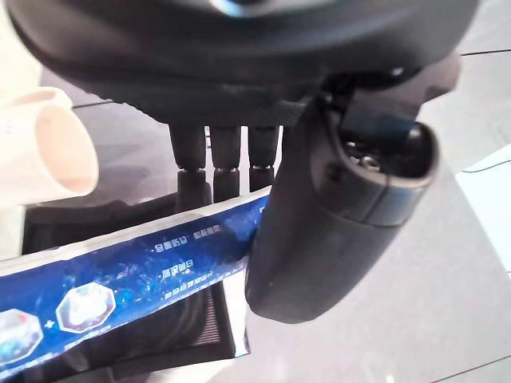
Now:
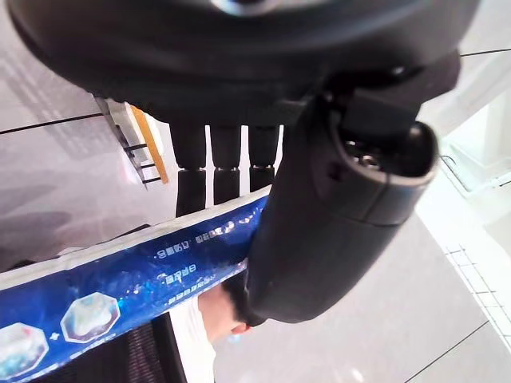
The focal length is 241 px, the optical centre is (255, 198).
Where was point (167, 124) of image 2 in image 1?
on the gripper
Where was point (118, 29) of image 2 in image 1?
on the gripper
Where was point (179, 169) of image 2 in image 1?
on the gripper
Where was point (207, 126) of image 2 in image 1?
on the gripper
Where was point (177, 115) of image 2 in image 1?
on the gripper
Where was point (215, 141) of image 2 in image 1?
on the gripper
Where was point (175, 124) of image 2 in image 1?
on the gripper
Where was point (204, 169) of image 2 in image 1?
on the gripper
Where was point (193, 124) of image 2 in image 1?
on the gripper
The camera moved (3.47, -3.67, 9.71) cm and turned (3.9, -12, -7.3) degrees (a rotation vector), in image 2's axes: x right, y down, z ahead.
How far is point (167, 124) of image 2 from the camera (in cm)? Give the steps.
Match in image 1: it moves with the camera, so can't triangulate
Depth ≈ 5.2 cm
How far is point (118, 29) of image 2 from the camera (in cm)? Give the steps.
Match in image 1: it moves with the camera, so can't triangulate
Depth ≈ 4.2 cm
